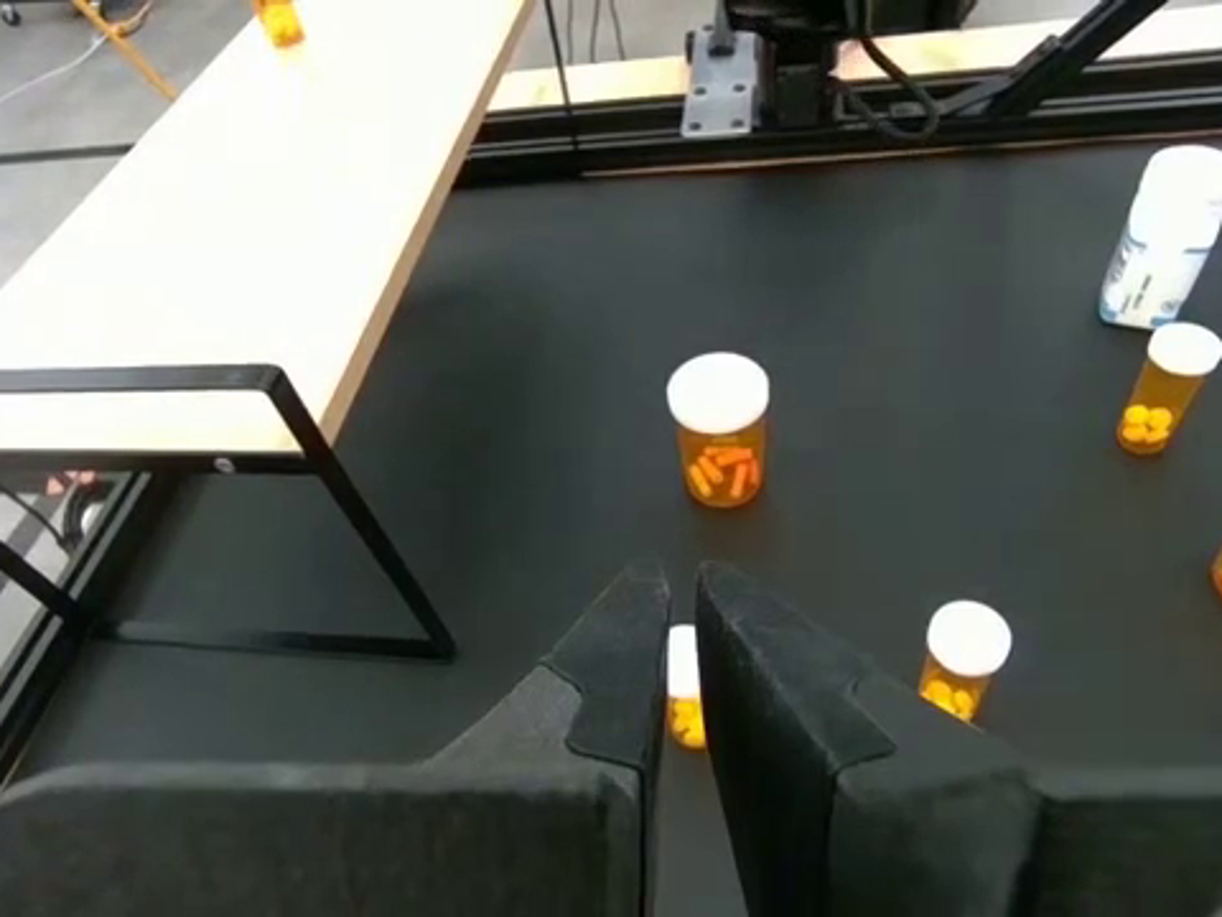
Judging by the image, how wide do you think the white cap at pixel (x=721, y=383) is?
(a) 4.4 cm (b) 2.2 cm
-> (a)
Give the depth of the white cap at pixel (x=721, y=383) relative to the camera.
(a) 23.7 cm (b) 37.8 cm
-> (b)
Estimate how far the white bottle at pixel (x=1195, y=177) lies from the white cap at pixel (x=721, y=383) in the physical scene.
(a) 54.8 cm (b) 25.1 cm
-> (b)
